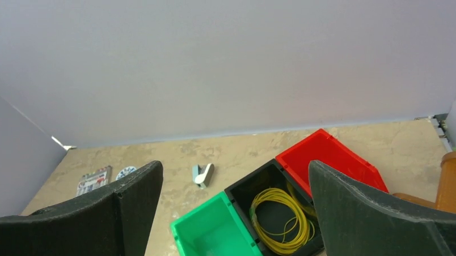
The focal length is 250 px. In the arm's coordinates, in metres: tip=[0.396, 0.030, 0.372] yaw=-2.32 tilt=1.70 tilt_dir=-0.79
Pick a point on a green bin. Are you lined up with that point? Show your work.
Green bin: at (214, 244)
Spot straight below the gripper: below the picture
Gap right in the picture ≈ -0.156 m
Gap up in the picture ≈ 0.113 m
Picture right, in the arm's axes = (cos(yaw), sin(yaw)) = (cos(-2.32), sin(-2.32)) = (-0.681, -0.732)
Picture up, in the arm's axes = (-sin(yaw), cos(yaw)) = (0.732, -0.681)
Move = gap right × picture right + gap up × picture up = -0.156 × (-0.681, -0.732) + 0.113 × (0.732, -0.681) = (0.189, 0.037) m
Target = tip + move = (0.396, 0.030) + (0.189, 0.037) = (0.585, 0.067) m
Length of the move = √(0.189² + 0.037²) = 0.193 m
Lined up (within 0.02 m)? 0.193 ≥ 0.02, so no
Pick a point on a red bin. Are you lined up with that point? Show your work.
Red bin: at (327, 156)
Spot straight below the gripper: below the picture
Gap right in the picture ≈ 0.105 m
Gap up in the picture ≈ 0.264 m
Picture right, in the arm's axes = (cos(yaw), sin(yaw)) = (cos(-2.32), sin(-2.32)) = (-0.681, -0.732)
Picture up, in the arm's axes = (-sin(yaw), cos(yaw)) = (0.732, -0.681)
Move = gap right × picture right + gap up × picture up = 0.105 × (-0.681, -0.732) + 0.264 × (0.732, -0.681) = (0.122, -0.257) m
Target = tip + move = (0.396, 0.030) + (0.122, -0.257) = (0.518, -0.227) m
Length of the move = √(0.122² + (-0.257)²) = 0.284 m
Lined up (within 0.02 m)? 0.284 ≥ 0.02, so no
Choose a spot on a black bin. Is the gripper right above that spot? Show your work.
Black bin: at (247, 190)
Spot straight below the gripper: below the picture
Gap right in the picture ≈ -0.071 m
Gap up in the picture ≈ 0.195 m
Picture right, in the arm's axes = (cos(yaw), sin(yaw)) = (cos(-2.32), sin(-2.32)) = (-0.681, -0.732)
Picture up, in the arm's axes = (-sin(yaw), cos(yaw)) = (0.732, -0.681)
Move = gap right × picture right + gap up × picture up = -0.071 × (-0.681, -0.732) + 0.195 × (0.732, -0.681) = (0.191, -0.081) m
Target = tip + move = (0.396, 0.030) + (0.191, -0.081) = (0.587, -0.051) m
Length of the move = √(0.191² + (-0.081)²) = 0.207 m
Lined up (within 0.02 m)? 0.207 ≥ 0.02, so no
